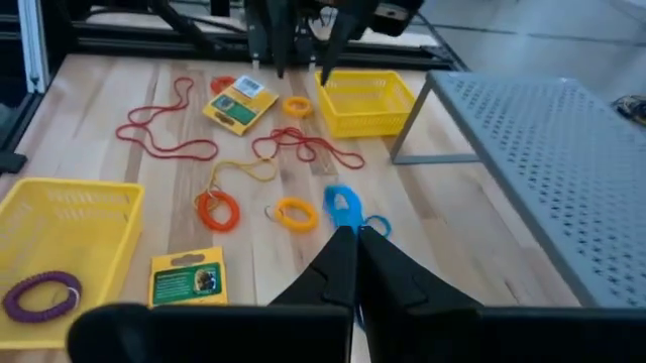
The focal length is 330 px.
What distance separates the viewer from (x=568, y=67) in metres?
3.083

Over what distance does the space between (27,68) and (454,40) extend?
10.765 ft

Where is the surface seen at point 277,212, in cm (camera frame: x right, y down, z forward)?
(-5.7, 3.7, 40.6)

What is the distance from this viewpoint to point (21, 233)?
310mm

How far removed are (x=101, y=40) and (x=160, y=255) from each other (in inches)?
17.11

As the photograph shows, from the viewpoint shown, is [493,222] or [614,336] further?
[493,222]

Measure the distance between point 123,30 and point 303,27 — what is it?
1.060 feet

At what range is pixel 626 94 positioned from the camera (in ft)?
9.539

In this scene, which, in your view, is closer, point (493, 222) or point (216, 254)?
point (216, 254)

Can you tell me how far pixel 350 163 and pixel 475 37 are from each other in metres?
3.358

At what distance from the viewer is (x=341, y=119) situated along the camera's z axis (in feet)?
1.575

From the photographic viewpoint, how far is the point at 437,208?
46.1cm

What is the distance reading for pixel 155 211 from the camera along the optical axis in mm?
380

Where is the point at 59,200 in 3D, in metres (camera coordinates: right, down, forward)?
(-0.267, 0.018, 0.328)

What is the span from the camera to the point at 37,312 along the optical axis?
0.928ft

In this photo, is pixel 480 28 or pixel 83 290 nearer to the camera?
pixel 83 290

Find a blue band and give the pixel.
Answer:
(343, 206)

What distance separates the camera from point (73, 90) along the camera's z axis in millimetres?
487
